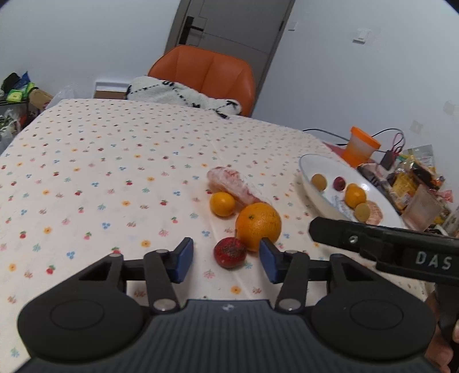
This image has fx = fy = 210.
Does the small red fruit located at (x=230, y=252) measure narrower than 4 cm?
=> Yep.
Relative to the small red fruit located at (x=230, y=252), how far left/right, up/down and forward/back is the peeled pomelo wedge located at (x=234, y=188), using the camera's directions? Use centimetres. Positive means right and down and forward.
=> 0.4, -5.0, 4.4
